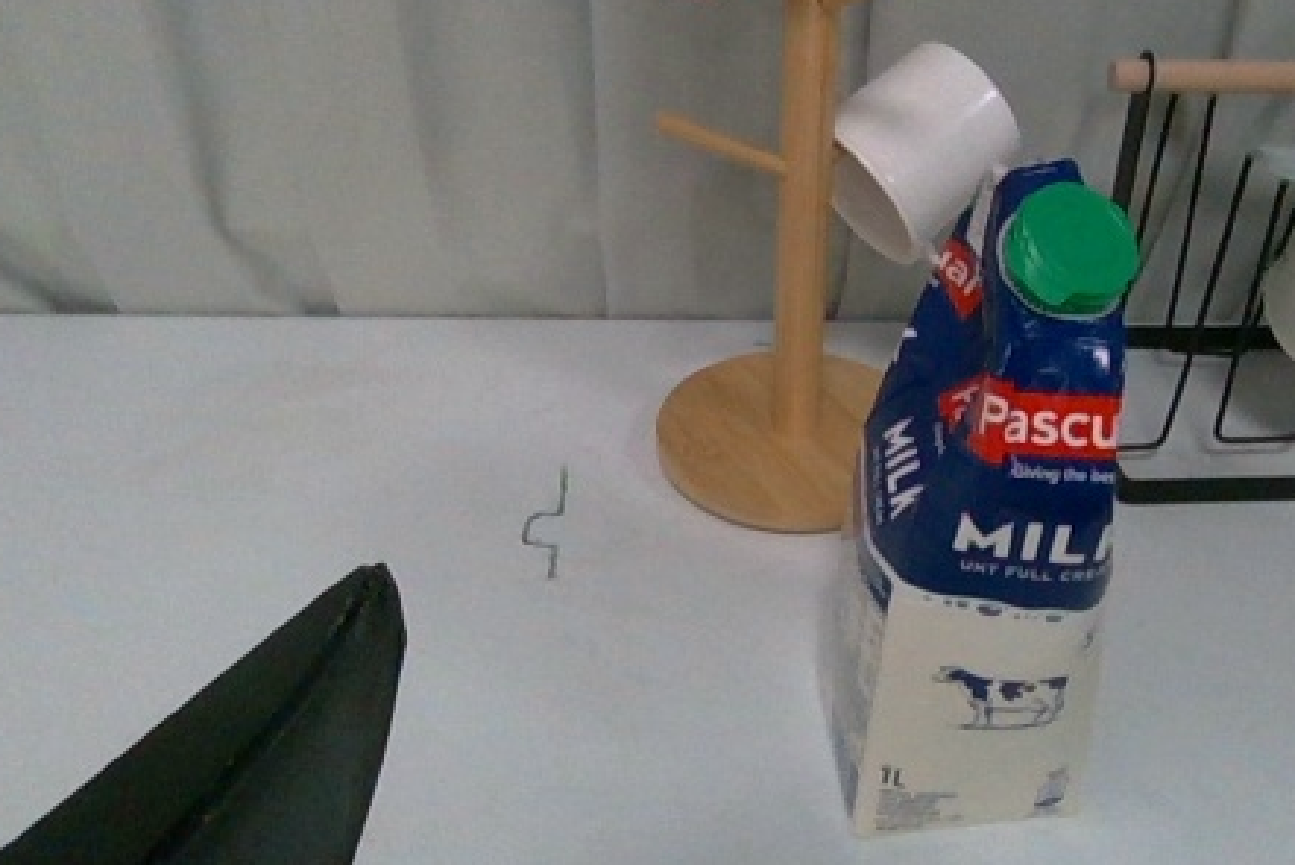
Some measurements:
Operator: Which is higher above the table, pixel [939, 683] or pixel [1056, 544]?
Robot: The one that's higher is pixel [1056, 544].
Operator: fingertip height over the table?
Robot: The tool tip's height over the table is 253 millimeters.
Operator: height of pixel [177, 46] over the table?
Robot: Relative to the table, the height of pixel [177, 46] is 162 millimeters.
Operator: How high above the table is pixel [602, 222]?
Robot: Measured up from the table, pixel [602, 222] is at 72 millimeters.
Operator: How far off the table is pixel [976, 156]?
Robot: Pixel [976, 156] is 143 millimeters above the table.
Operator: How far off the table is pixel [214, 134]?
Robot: Pixel [214, 134] is 116 millimeters above the table.
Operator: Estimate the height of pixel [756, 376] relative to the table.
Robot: Relative to the table, the height of pixel [756, 376] is 17 millimeters.
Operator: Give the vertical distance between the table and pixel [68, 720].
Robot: Measured up from the table, pixel [68, 720] is at 0 millimeters.
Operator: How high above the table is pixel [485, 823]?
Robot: Relative to the table, the height of pixel [485, 823] is 0 millimeters.
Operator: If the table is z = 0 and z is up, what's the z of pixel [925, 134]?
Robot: Relative to the table, the height of pixel [925, 134] is 154 millimeters.
